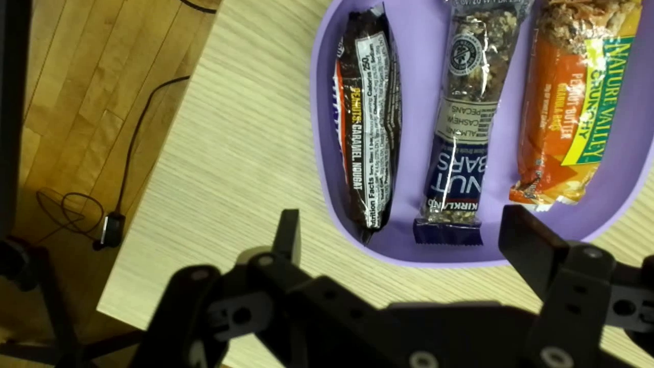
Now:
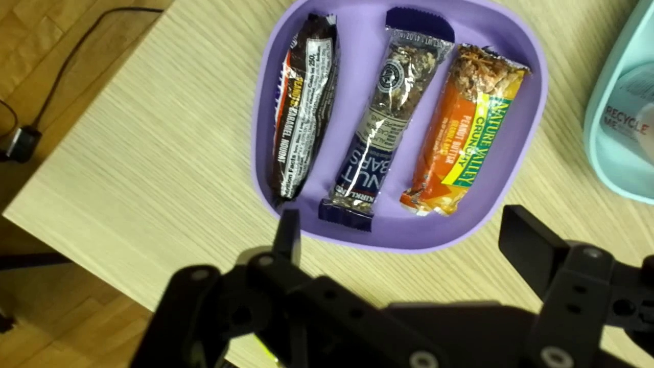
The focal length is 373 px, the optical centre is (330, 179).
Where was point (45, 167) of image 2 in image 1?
[123, 254]
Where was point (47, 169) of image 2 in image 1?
[125, 255]
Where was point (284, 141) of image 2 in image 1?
[355, 165]
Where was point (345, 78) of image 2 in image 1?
[408, 74]
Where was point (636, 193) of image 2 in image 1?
out of view
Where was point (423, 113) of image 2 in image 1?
[513, 88]
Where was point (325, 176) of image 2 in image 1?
[411, 192]
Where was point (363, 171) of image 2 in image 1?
[457, 176]
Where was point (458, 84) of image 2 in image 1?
[555, 38]
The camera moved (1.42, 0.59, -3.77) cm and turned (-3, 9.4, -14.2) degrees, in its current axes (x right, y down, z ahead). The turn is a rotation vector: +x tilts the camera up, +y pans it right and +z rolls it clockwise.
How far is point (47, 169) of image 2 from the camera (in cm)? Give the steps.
Match in image 1: (125, 255)
Lens distortion: small
Without the rotation = (125, 255) rotated by (3, -9.4, 14.2) degrees = (27, 176)
Shift in x = 27 - 47 = -20 px
Pixels from centre = 27 - 330 = -303 px
Depth = (focal length * move right - pixels from centre * move ahead) / shift = (373 * 1.42 - (-303) * (-3.77)) / (-20) = (529.66 - 1142.31) / (-20) = -612.65 / (-20) = 30.6 cm
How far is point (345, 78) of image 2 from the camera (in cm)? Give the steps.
Match in image 1: (408, 74)
Lens distortion: small
Without the rotation = (408, 74) rotated by (3, -9.4, 14.2) degrees = (372, 71)
Shift in x = 372 - 345 = 27 px
Pixels from centre = 372 - 330 = 42 px
Depth = (focal length * move right - pixels from centre * move ahead) / shift = (373 * 1.42 - 42 * (-3.77)) / 27 = (529.66 - (-158.34)) / 27 = 688 / 27 = 25.5 cm
